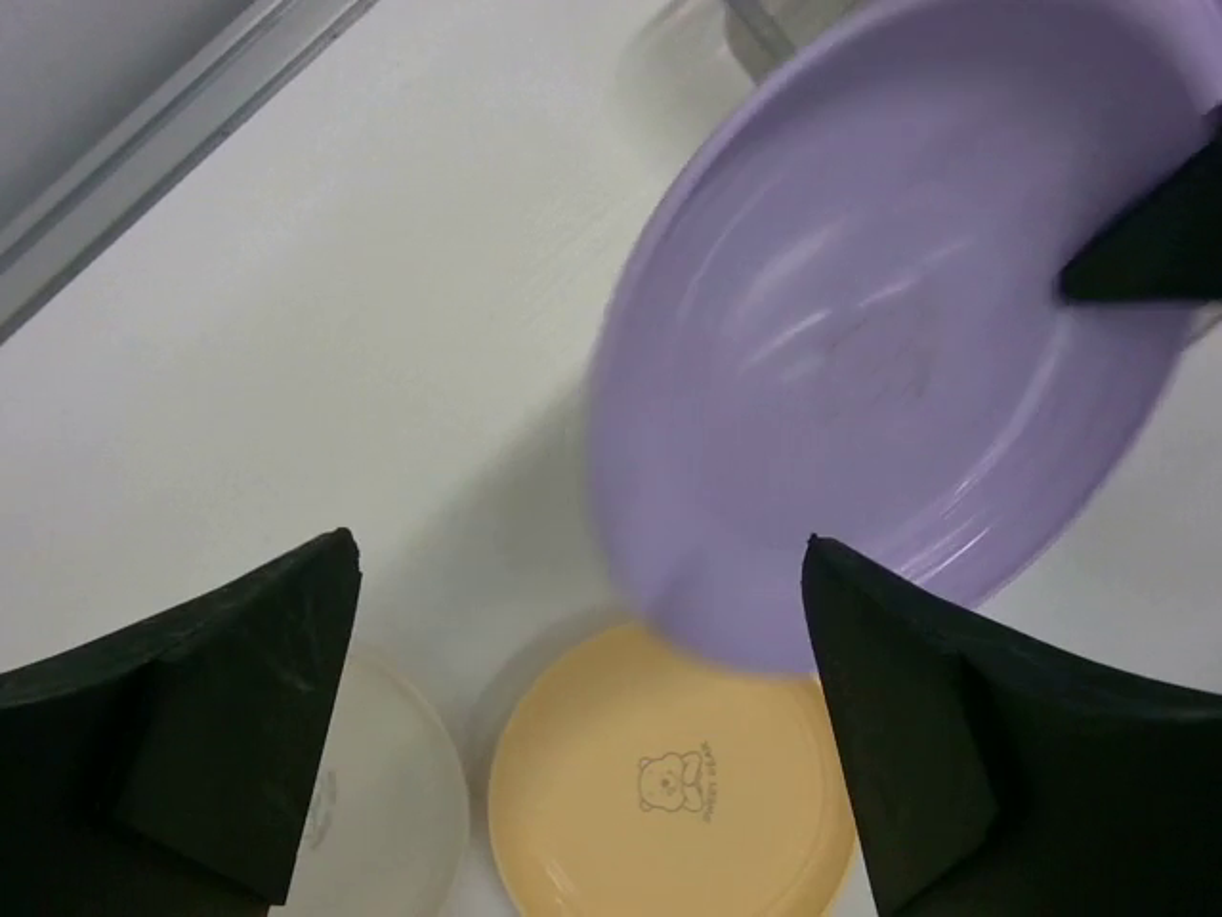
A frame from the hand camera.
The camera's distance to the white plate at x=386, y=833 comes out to 40.6 cm.
